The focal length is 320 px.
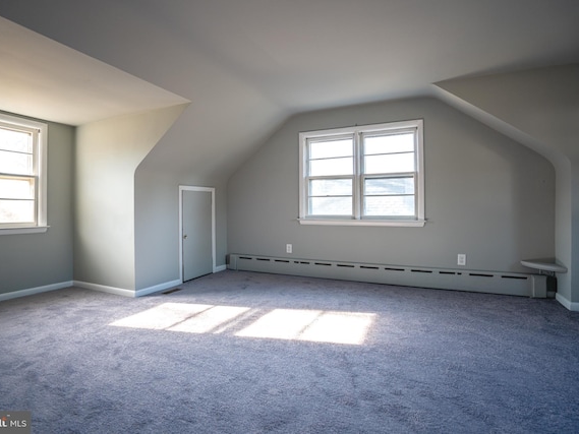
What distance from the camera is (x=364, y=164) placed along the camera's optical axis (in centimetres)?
470

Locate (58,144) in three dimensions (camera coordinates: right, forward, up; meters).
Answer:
(-3.13, 4.31, 0.98)

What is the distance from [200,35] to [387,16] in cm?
147

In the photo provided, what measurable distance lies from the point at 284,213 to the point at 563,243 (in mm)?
3505

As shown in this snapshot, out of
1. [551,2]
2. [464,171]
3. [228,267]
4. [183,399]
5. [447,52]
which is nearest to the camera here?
[183,399]

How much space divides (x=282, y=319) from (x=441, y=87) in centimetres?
313

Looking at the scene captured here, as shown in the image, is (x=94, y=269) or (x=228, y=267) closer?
(x=94, y=269)

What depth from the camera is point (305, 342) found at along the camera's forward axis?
264 cm

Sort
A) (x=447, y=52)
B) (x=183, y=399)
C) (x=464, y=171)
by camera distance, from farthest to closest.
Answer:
(x=464, y=171) → (x=447, y=52) → (x=183, y=399)

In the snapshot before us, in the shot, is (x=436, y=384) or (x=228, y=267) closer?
(x=436, y=384)

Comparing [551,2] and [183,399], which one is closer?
[183,399]

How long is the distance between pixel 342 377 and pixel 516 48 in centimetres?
317

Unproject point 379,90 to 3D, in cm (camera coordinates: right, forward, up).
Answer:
(112, 405, 159)

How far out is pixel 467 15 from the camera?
2.42 m

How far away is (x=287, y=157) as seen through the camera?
515cm

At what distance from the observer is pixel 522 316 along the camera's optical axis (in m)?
3.19

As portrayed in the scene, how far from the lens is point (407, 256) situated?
4429 millimetres

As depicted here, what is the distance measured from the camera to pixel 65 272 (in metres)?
4.43

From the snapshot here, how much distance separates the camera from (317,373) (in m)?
2.14

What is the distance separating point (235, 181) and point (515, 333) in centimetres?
432

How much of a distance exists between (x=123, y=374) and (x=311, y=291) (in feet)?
8.20

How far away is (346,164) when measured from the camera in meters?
4.83

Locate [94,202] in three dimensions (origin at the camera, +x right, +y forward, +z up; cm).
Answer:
(-263, 429, 19)
